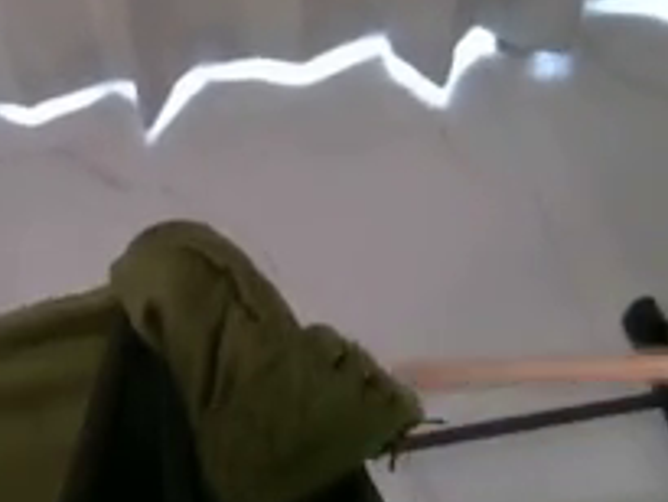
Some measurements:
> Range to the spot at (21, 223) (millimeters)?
1465 mm
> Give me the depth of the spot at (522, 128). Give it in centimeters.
158.7 cm
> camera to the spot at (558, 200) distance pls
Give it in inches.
59.6 in
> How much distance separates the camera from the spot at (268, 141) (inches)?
61.5 in
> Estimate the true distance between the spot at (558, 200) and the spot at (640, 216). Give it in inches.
4.0 in
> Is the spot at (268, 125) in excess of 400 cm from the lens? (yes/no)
No
